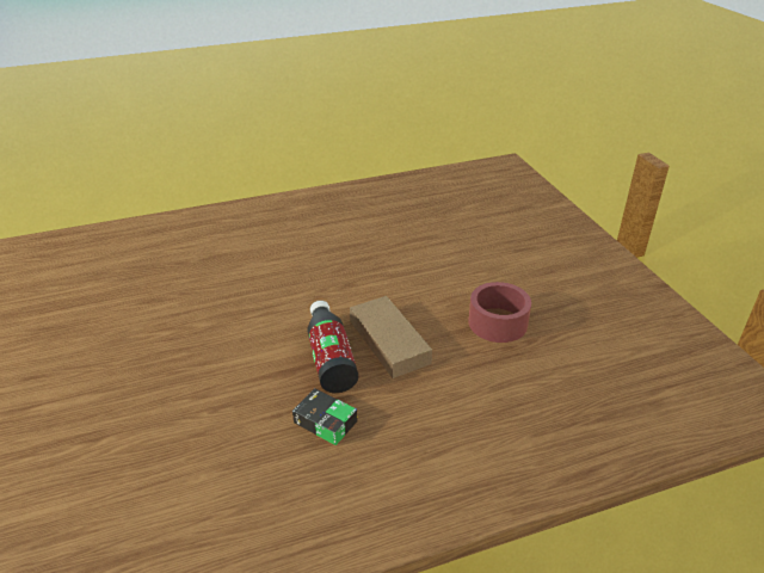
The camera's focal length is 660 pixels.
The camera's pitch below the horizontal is 37°.
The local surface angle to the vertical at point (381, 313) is 90°.
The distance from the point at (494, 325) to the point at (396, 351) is 6.3in.
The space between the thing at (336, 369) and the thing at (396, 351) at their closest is 1.0in.
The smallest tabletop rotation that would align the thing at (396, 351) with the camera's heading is 27°.
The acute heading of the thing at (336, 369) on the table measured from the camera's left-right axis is 76°.
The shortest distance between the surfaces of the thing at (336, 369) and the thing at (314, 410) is 0.4in.
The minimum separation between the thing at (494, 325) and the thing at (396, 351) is 3.8in.
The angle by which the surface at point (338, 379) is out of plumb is 0°.
